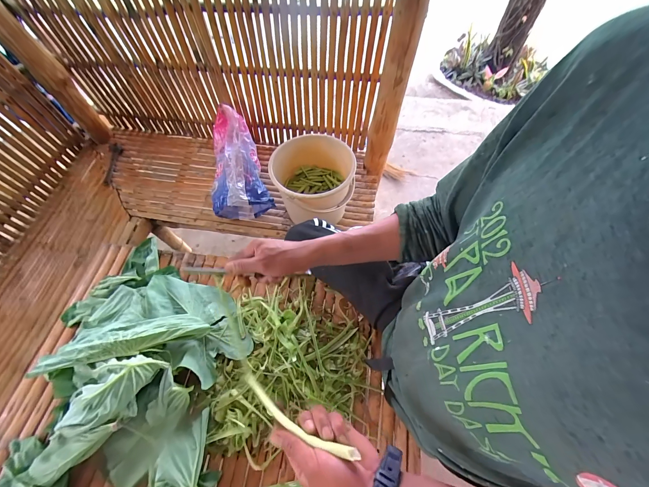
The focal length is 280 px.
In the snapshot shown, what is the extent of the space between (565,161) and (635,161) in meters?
0.041

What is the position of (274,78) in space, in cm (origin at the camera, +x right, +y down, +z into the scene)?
(-20.6, -67.4, 113.6)

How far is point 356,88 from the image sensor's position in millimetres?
1166

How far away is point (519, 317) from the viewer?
0.722 feet

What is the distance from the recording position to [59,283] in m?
1.133

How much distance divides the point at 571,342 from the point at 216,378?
61.0 cm

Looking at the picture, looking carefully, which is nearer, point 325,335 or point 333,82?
point 325,335

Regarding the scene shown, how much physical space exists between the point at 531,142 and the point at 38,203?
178.7cm

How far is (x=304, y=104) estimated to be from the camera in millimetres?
1305

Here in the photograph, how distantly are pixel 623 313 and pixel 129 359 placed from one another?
2.250 feet

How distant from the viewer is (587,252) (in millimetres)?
182

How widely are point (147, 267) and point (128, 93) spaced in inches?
42.13

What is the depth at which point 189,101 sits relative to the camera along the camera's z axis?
131.7 centimetres

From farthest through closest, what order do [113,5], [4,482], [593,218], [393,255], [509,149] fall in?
[113,5] → [4,482] → [393,255] → [509,149] → [593,218]

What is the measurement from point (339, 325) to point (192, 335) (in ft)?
1.081

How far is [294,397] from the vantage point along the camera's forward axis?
0.578 m

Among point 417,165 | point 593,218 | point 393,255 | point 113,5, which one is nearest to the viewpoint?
point 593,218

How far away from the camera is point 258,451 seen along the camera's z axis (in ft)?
1.807

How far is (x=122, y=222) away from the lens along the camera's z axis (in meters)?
1.230

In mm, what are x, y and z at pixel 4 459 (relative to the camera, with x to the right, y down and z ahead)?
(-635, 430, 551)

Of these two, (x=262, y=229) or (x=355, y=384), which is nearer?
(x=355, y=384)

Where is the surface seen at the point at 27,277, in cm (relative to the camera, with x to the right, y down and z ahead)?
(-121.2, 13.9, 113.4)
